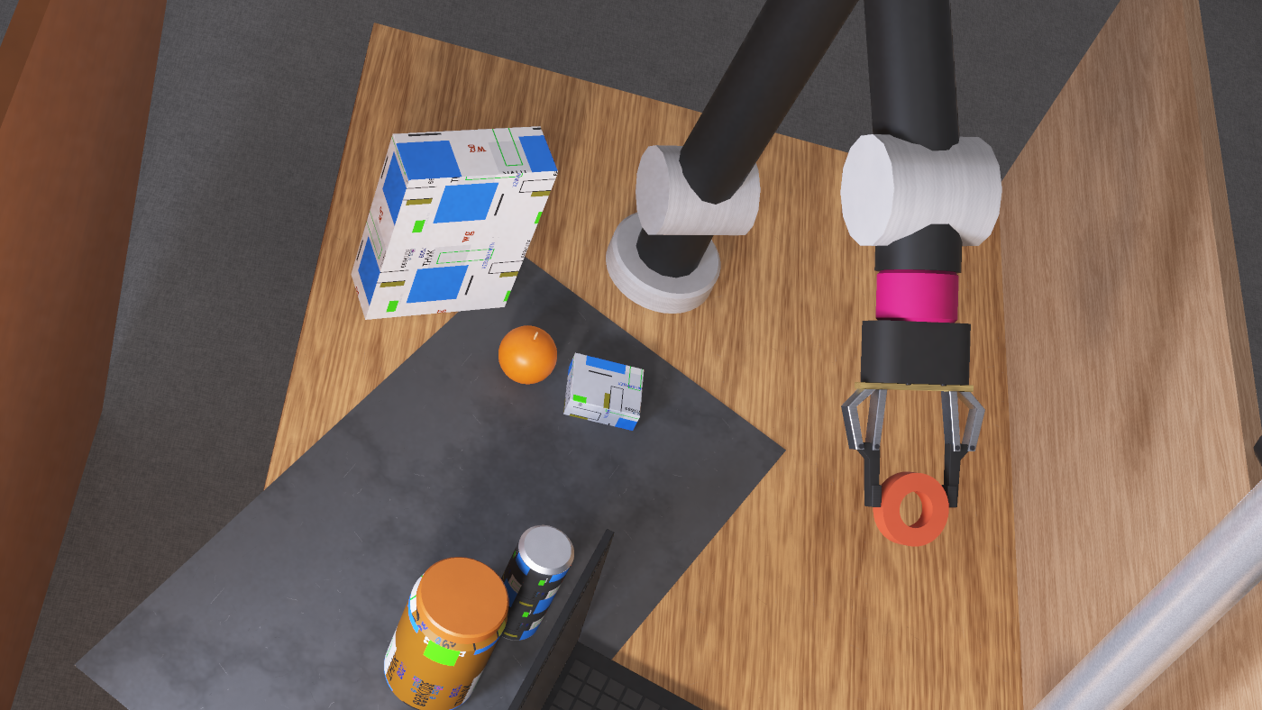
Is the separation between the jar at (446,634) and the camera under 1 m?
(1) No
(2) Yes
1
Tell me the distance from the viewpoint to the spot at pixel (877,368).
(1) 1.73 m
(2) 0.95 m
1
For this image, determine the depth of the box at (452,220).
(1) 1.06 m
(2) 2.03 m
2
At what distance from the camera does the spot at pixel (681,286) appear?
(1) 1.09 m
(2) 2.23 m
2
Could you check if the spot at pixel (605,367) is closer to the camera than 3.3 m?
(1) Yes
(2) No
1
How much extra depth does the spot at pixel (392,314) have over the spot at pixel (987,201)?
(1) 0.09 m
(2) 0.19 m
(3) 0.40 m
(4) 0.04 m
3
